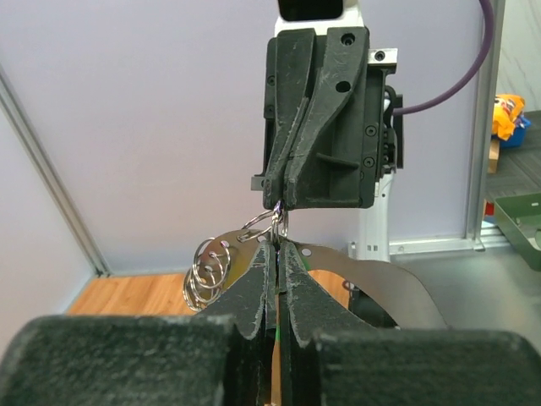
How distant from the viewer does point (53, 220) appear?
950mm

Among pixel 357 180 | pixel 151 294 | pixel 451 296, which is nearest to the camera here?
pixel 357 180

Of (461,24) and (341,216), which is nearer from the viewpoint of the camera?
(461,24)

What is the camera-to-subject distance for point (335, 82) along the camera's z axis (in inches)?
7.47

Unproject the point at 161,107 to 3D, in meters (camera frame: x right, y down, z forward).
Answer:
(-0.242, -0.210, 0.816)

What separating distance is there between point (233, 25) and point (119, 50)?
0.818 feet

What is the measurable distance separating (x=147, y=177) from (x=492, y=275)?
2.688 feet

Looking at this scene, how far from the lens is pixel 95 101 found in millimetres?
829

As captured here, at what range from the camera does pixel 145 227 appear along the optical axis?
1.00 meters

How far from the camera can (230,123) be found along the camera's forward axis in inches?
31.97

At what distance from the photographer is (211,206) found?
933 millimetres

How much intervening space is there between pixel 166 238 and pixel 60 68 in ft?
1.55

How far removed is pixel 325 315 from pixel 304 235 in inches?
34.32

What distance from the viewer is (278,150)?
165 mm

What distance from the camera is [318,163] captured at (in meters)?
0.18

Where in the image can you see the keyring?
[210,266]

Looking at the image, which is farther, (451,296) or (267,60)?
(451,296)

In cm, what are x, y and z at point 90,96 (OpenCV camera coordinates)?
(-40.1, -23.7, 82.4)
